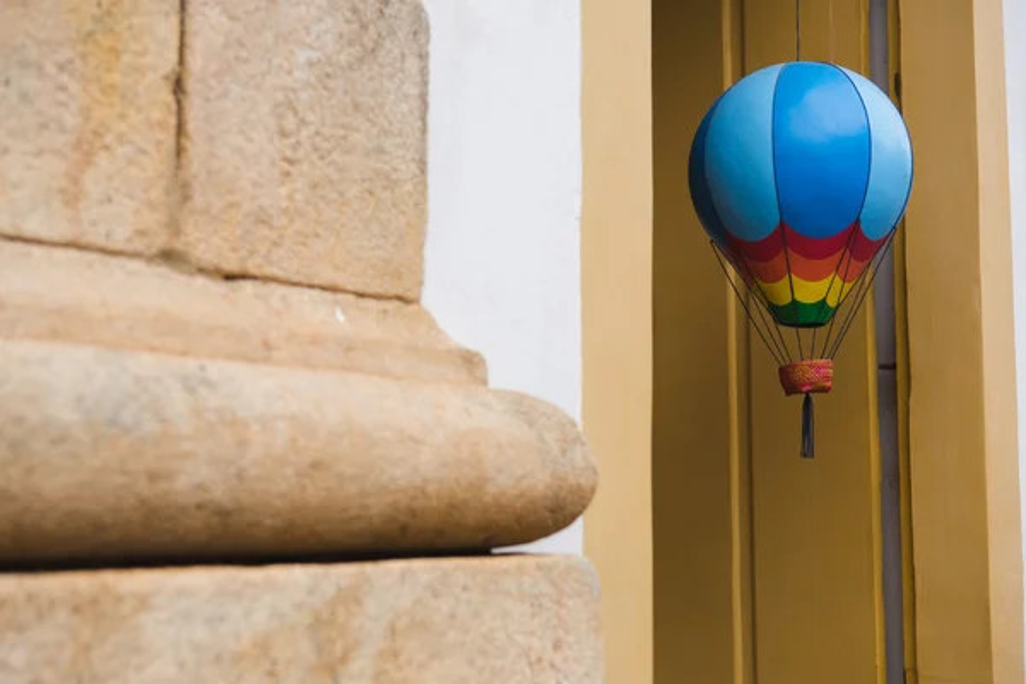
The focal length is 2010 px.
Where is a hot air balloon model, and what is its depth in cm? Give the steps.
Location: (801, 206)
Opposite edges: (801, 62), (804, 455)
Span in the image = sqrt((804 - 801)**2 + (455 - 62)**2) = 393 px
Actual span ~ 41.3 cm
Distance = focal length * actual span / span in the image = 2010 * 41.3 / 393 = 211.2 cm
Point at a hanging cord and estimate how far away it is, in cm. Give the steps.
Location: (855, 300)
Opposite edges: (825, 356), (895, 228)
Span in the image = sqrt((895 - 825)**2 + (356 - 228)**2) = 146 px
Actual span ~ 18.0 cm
Distance = focal length * actual span / span in the image = 2010 * 18.0 / 146 = 247.8 cm
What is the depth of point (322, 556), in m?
1.30
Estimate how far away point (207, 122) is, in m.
1.32
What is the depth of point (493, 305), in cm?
155.8
